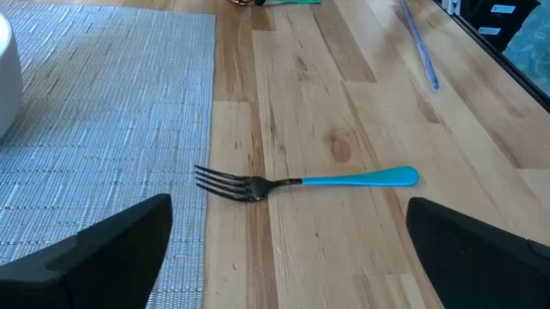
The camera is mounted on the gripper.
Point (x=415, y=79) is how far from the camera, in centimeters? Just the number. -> 37.4
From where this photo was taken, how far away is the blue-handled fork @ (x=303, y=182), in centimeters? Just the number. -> 24.2
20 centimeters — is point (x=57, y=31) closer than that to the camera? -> no
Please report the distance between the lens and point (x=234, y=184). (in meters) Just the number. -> 0.234
